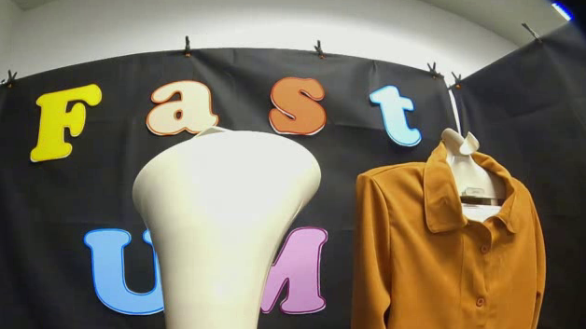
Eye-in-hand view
Question: Where in the image can you see an orange-brown buttoned shirt?
Answer: x=450, y=295

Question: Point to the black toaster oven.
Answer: No black toaster oven in view.

